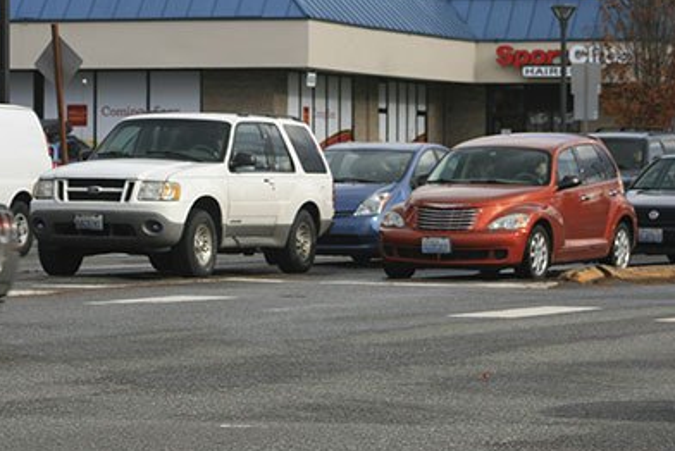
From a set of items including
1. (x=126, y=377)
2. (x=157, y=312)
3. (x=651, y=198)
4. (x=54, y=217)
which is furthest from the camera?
(x=651, y=198)

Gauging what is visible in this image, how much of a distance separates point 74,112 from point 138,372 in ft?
146

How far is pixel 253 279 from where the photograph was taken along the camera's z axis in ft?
83.8

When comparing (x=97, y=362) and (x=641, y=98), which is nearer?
(x=97, y=362)

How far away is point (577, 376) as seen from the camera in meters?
14.7

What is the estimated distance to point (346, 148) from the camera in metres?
31.7

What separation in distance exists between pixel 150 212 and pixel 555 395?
11.4 m

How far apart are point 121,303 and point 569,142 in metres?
8.98

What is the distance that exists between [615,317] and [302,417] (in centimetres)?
808

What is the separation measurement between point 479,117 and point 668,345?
5498 centimetres

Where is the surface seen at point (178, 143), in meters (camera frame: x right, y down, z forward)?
(-1.76, -0.90, 26.08)

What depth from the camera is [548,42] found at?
68198 mm

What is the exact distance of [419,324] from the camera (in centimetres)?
1881

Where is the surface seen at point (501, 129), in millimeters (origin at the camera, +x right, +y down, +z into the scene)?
(5027, -2921, 72142)

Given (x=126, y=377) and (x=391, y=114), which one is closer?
(x=126, y=377)

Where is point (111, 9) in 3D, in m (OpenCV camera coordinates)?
(-5.82, -5.55, 60.56)

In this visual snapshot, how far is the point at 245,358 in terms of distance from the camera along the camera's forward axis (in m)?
15.5

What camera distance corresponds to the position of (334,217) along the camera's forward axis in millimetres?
29875

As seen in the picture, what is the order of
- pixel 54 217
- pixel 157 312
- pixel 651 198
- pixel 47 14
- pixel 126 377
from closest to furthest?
1. pixel 126 377
2. pixel 157 312
3. pixel 54 217
4. pixel 651 198
5. pixel 47 14

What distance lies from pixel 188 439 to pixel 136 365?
12.3 ft

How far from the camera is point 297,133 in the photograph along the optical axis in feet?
91.7

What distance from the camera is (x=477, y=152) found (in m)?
27.6

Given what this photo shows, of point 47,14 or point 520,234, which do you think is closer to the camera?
point 520,234
